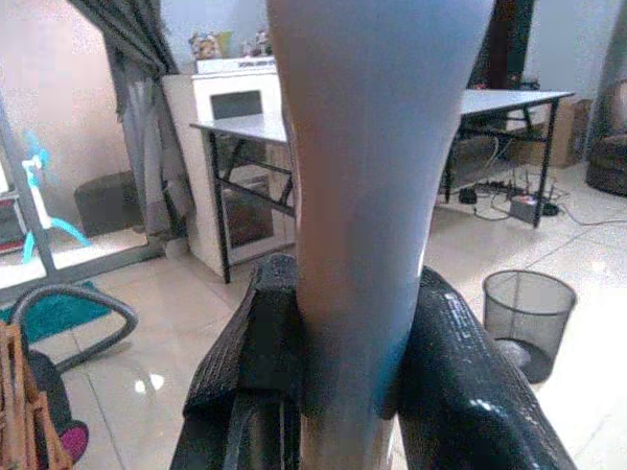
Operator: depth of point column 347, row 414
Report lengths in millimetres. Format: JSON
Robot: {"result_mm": 76}
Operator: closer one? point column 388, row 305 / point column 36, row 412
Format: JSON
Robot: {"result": "point column 388, row 305"}
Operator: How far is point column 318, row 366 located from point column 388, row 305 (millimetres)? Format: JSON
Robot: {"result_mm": 17}
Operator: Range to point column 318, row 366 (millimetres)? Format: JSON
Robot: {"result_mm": 71}
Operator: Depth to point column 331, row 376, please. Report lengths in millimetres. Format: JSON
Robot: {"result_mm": 71}
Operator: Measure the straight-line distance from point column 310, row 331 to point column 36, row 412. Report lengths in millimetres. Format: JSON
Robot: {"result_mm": 1046}
